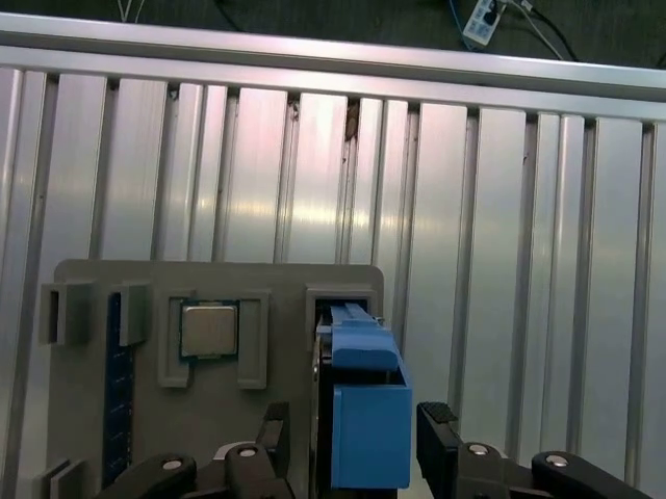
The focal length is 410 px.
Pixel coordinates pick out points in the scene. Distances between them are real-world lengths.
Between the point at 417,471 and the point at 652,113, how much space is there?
285 mm

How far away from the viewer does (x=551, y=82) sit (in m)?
0.276

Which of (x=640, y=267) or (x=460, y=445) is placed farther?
(x=640, y=267)

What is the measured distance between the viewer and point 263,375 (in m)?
0.248

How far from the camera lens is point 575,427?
0.267 metres

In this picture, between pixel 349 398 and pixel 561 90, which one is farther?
pixel 561 90

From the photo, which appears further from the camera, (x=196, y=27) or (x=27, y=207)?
(x=196, y=27)

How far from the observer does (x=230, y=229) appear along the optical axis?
0.268m

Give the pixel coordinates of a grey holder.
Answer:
[104,280]

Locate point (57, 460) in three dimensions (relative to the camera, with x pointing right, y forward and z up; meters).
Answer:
(-0.169, 0.253, -0.128)

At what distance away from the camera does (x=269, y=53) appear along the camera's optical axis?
274 millimetres

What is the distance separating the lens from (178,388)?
0.835ft

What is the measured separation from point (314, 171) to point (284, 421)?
17.6 cm

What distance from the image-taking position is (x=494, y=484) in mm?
91

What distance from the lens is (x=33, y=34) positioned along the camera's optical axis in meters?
0.271

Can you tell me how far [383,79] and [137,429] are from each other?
0.274 m

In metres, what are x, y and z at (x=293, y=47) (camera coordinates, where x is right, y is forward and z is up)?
(-0.024, 0.274, 0.138)

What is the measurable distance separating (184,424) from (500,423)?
20.1 cm
